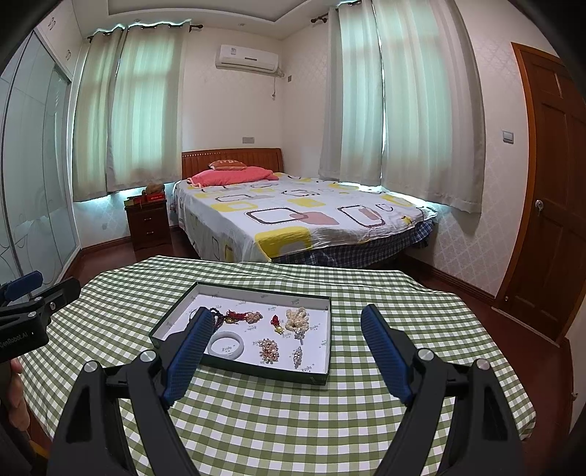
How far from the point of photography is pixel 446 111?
41.35 inches

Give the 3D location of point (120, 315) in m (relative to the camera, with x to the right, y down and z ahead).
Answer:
(-0.407, 0.157, 0.428)

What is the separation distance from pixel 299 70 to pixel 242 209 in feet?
8.099

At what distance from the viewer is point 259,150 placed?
108.85 inches

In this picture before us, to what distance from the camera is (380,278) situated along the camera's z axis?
0.648m

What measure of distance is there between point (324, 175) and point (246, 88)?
5.387ft

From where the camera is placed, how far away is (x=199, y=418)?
0.242 meters

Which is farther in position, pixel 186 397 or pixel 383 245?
pixel 383 245

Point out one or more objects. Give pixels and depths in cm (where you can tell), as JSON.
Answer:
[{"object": "dark green tray", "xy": [234, 367], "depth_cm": 32.3}, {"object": "white bangle", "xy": [226, 345]}, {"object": "small red charm", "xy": [275, 322], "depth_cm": 44.4}]

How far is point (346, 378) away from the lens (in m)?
0.319

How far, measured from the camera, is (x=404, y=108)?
51.93 inches

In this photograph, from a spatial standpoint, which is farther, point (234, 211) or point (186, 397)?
point (234, 211)

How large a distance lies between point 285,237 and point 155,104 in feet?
7.771

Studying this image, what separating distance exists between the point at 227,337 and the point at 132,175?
2399 millimetres

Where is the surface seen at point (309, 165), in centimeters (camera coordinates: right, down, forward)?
(29.1, -104.4, 257.4)

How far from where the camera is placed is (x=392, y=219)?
1202mm

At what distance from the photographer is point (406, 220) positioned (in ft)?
4.079

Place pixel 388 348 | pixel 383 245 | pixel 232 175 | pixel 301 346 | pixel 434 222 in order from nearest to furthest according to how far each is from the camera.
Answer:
1. pixel 388 348
2. pixel 301 346
3. pixel 383 245
4. pixel 434 222
5. pixel 232 175
